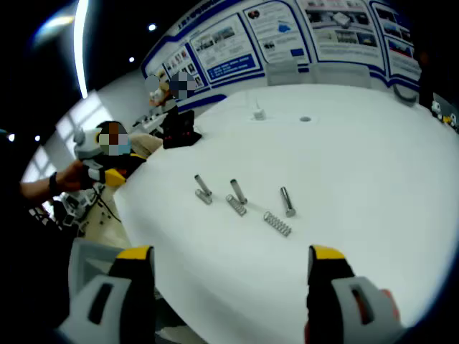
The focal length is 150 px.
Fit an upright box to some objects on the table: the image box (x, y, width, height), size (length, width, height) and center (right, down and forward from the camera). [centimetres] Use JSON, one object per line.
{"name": "metal pin", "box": [280, 187, 15, 30], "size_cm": [5.7, 1.5, 1.5], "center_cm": [9.8, 5.0, 23.9]}

